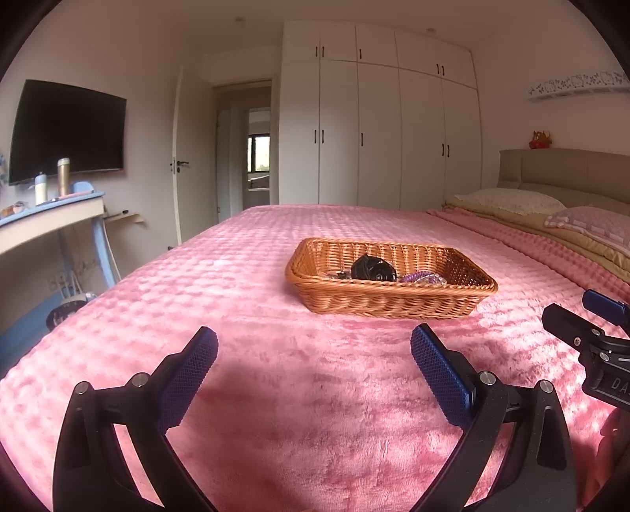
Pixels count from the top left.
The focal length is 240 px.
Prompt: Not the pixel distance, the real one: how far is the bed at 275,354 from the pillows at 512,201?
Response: About 134.9cm

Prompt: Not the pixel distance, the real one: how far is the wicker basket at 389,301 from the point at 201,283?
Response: About 29.8cm

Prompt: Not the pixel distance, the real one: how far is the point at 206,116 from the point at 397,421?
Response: About 310.9cm

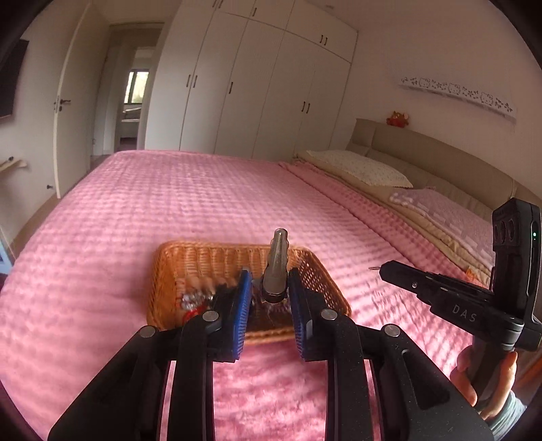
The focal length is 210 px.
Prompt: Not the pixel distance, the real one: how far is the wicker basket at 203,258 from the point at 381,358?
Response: About 33.2cm

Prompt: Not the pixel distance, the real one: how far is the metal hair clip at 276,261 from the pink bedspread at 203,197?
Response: About 57.3cm

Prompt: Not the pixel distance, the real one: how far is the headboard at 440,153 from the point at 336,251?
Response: About 130.9cm

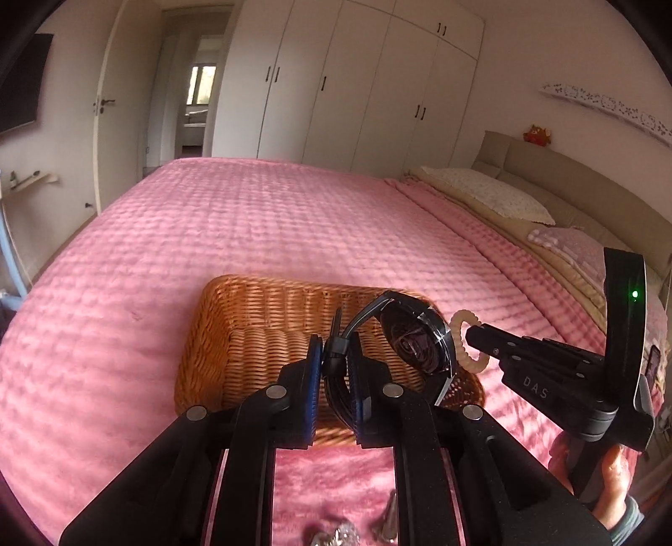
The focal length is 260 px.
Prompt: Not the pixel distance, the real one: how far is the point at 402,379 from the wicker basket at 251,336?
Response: About 18.0cm

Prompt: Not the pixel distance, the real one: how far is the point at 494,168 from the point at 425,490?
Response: About 194.8cm

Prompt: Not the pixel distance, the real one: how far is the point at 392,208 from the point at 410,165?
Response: About 148.7cm

